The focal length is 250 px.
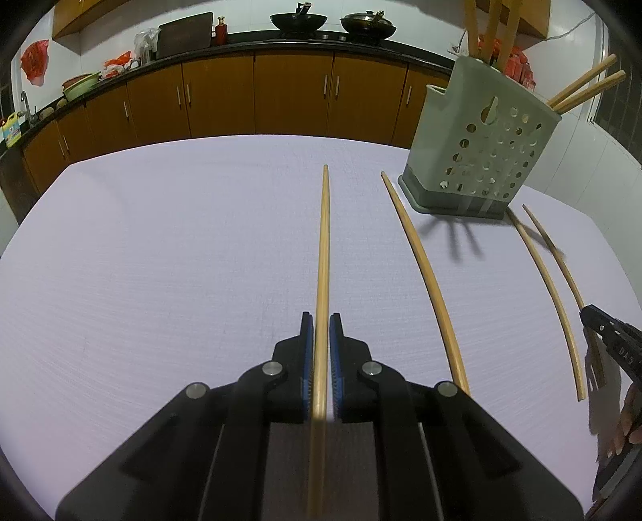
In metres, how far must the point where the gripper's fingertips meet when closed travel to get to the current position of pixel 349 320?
0.02

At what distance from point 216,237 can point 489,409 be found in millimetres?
223

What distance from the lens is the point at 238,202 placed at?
0.20 metres

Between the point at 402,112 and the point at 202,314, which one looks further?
the point at 402,112

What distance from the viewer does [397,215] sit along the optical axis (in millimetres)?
207

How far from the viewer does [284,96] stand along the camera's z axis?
105.1 cm

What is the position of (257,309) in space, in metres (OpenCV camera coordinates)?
(-0.037, 0.028, 0.139)

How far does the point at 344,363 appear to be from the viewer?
0.08 metres

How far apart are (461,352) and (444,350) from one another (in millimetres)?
13

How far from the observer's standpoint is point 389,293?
15.4 cm

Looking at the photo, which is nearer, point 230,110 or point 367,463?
point 367,463

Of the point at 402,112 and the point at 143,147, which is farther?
the point at 402,112

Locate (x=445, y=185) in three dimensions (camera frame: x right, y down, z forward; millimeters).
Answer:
(112, -69, 193)

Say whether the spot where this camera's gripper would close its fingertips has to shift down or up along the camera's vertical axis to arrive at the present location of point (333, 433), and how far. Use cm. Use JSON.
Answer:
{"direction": "down", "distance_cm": 4.8}

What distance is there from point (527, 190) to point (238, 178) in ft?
1.51

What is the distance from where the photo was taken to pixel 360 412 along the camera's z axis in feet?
0.22

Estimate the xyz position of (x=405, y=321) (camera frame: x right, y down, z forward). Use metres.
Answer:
(0.052, 0.036, 0.142)

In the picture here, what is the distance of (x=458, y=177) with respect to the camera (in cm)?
18.5

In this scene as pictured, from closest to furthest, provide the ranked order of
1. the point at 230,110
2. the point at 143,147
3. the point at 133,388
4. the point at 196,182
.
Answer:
the point at 133,388
the point at 196,182
the point at 143,147
the point at 230,110

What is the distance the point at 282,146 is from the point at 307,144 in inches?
1.22

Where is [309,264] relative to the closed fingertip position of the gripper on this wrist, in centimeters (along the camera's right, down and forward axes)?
(-0.7, -3.3, 3.3)

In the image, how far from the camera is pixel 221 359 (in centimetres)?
11.8

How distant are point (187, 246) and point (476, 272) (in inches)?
9.01

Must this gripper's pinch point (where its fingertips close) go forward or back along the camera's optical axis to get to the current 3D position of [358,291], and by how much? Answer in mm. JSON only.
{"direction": "forward", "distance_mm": 23}

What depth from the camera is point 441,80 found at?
96.4 cm

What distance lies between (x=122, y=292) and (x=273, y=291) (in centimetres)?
11.4

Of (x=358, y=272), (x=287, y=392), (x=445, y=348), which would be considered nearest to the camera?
(x=287, y=392)
